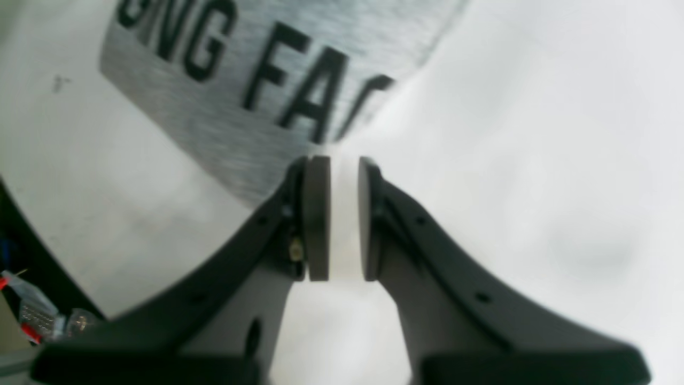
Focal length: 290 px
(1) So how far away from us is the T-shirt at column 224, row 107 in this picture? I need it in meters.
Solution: ~0.184 m
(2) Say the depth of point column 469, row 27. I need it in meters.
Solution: ~0.164 m
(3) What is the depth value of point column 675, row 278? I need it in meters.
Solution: ~0.135 m
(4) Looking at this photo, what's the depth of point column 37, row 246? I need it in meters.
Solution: ~0.214 m
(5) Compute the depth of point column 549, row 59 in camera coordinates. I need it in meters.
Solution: ~0.155 m
